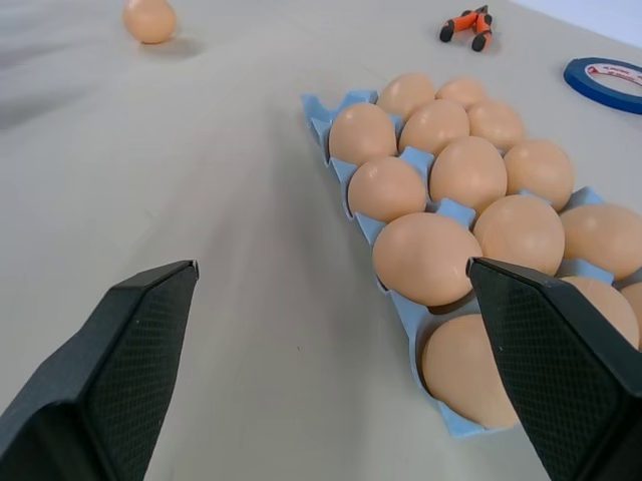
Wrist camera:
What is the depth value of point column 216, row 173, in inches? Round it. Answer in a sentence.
From the lens, point column 216, row 173 is about 10 in away.
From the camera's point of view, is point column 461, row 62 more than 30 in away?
no
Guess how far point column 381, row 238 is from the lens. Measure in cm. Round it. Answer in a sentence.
The distance between the lens and point column 381, row 238 is 17 cm.
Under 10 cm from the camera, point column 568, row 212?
no
